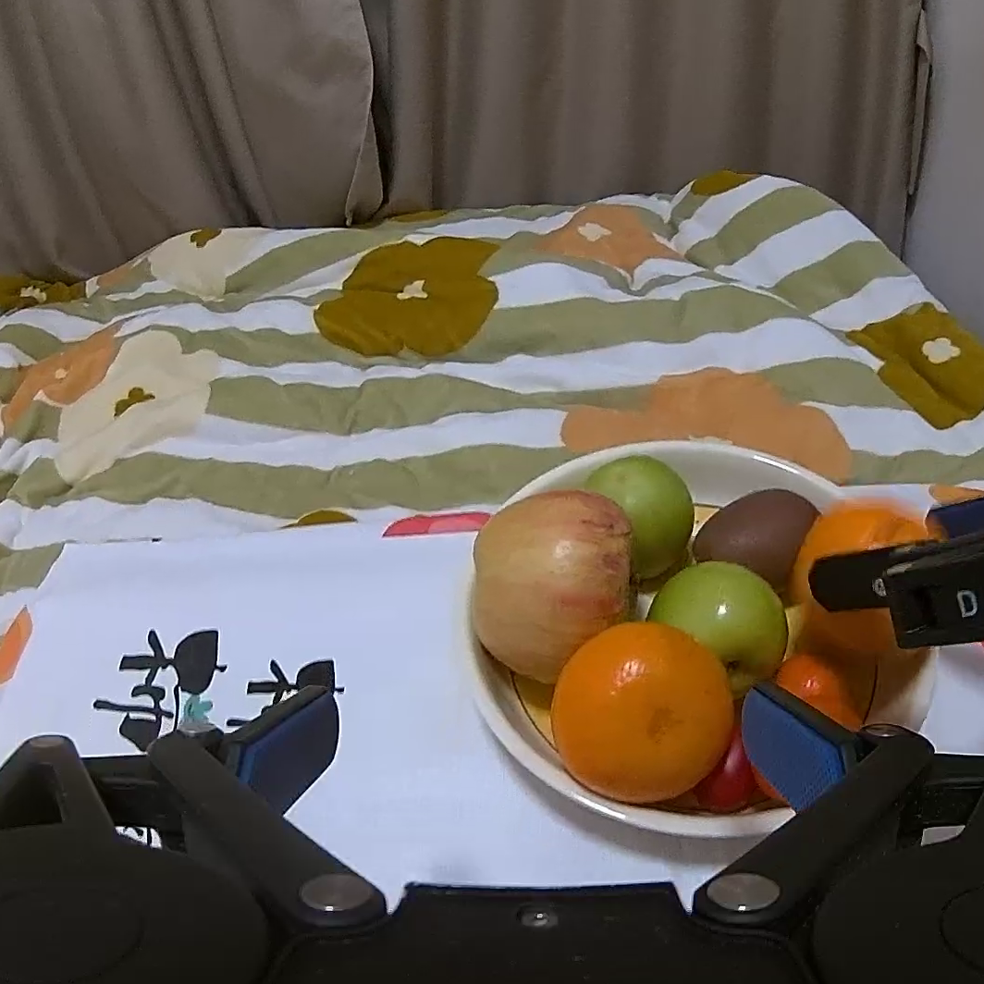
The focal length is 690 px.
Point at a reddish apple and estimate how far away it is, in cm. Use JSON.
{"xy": [549, 590], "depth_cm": 23.3}
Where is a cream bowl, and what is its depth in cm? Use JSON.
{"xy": [734, 460], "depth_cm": 33.2}
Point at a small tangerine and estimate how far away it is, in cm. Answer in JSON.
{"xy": [822, 685], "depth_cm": 22.7}
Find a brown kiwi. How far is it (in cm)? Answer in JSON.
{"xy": [752, 530], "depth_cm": 28.8}
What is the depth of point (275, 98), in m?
0.904
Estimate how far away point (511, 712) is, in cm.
25.0
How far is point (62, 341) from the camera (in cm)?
94.2
